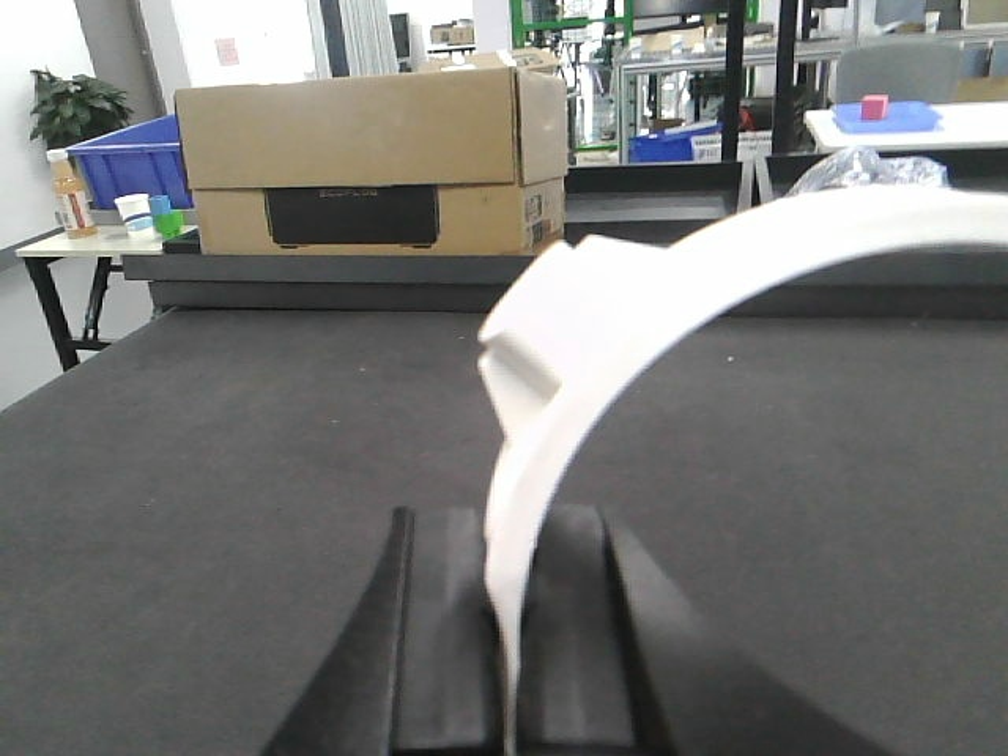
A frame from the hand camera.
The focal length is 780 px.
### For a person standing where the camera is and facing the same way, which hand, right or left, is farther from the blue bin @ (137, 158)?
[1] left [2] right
2

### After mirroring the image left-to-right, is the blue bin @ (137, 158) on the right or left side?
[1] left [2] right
2

